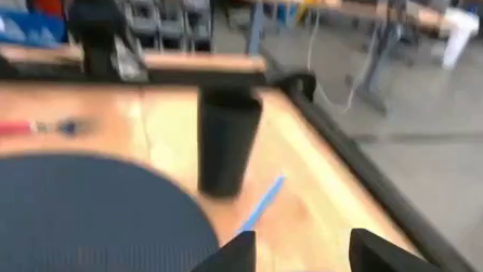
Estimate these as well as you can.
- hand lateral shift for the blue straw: left: 1.1 centimeters
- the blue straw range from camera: 47.3 centimeters
